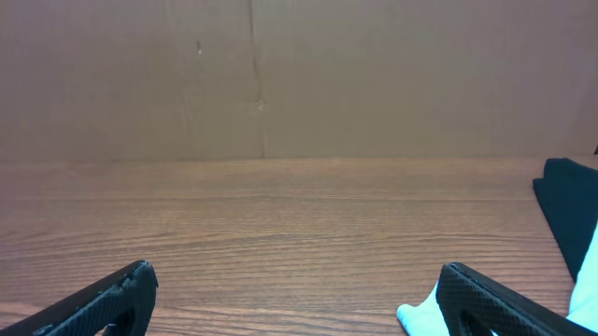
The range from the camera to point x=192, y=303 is 31 cm.
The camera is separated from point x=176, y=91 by 59 cm.
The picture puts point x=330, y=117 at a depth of 60 cm.
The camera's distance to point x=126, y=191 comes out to 54 cm.
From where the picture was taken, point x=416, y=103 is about 58 cm away.
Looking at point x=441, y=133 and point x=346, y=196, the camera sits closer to point x=346, y=196.
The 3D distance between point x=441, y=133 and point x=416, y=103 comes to 9 cm.
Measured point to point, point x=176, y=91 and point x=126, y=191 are 21 cm apart.
